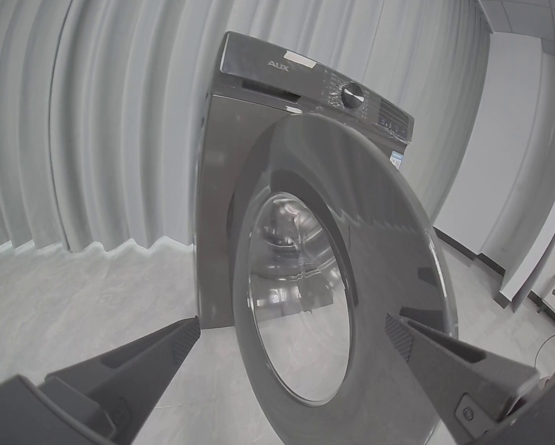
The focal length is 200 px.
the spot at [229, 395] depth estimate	18.4in
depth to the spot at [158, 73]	23.5in
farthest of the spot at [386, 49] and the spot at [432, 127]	the spot at [432, 127]
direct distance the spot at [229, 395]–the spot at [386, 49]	69.8in
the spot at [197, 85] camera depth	26.0in
